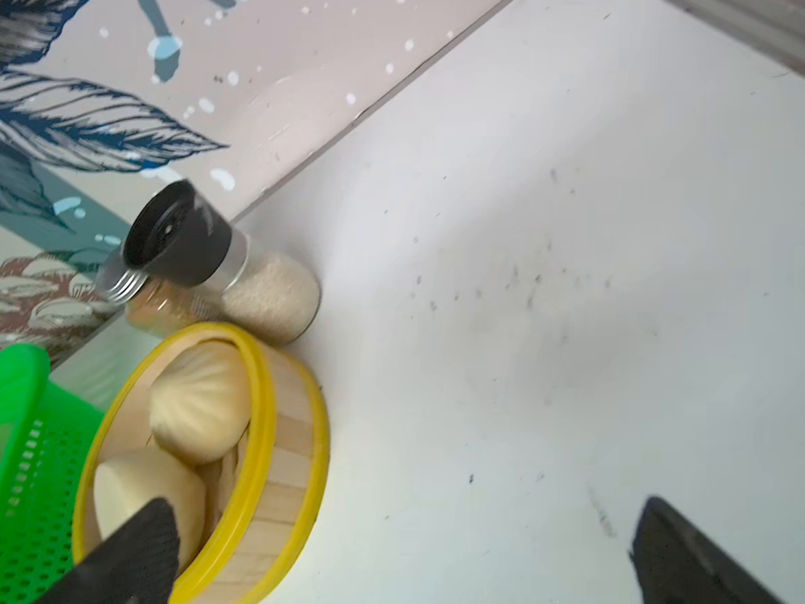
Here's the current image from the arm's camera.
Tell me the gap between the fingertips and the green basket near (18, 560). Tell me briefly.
Something like 34.9cm.
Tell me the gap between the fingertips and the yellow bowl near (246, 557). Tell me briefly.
Something like 20.7cm.
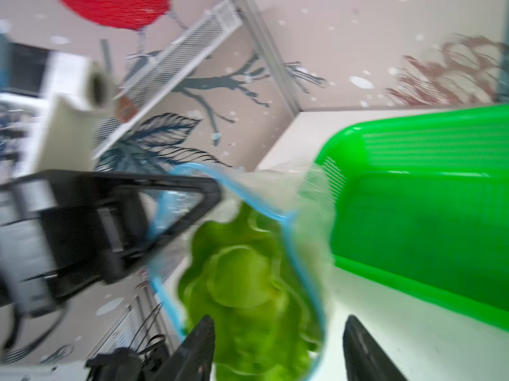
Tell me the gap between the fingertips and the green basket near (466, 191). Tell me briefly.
Something like 39.8cm.
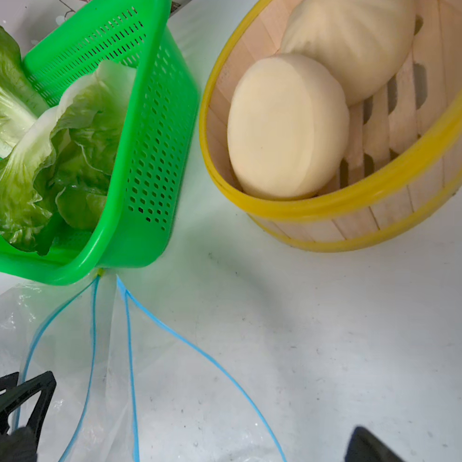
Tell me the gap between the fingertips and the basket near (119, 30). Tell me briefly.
Something like 38.1cm.
